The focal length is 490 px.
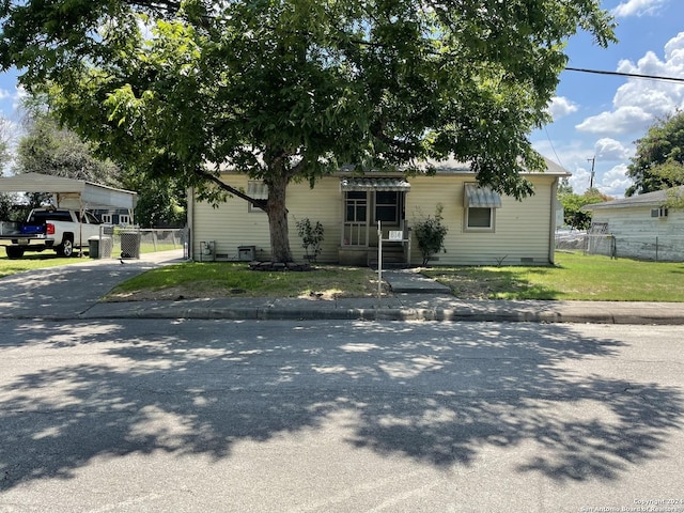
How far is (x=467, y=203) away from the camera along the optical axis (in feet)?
56.0

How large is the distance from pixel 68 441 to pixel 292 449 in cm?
163

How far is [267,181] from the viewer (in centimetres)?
1305

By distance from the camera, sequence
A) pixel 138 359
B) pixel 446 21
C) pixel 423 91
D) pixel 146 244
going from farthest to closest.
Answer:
pixel 146 244, pixel 423 91, pixel 446 21, pixel 138 359

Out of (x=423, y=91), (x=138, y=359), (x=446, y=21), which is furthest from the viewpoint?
(x=423, y=91)

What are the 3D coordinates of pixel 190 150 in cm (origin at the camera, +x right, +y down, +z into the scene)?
(-308, -216, 996)

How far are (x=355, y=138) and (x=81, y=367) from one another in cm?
576

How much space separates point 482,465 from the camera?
128 inches

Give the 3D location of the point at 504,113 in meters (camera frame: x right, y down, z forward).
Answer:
(4.14, -3.62, 12.43)

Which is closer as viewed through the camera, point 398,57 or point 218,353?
point 218,353

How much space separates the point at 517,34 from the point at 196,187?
10728 mm

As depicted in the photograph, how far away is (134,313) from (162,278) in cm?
299

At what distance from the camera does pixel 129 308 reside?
30.9ft

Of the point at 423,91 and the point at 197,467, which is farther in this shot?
the point at 423,91

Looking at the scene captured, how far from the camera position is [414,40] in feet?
31.9

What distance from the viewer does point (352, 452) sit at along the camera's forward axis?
3434mm

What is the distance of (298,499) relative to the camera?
2840mm

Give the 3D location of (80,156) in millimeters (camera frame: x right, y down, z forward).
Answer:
(-16610, -6352, 31109)

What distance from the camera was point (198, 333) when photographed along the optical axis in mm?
7539

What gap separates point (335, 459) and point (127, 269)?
1302 centimetres

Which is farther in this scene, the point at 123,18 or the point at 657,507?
the point at 123,18

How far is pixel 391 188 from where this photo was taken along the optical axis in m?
15.6

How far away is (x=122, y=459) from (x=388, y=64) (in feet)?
30.7
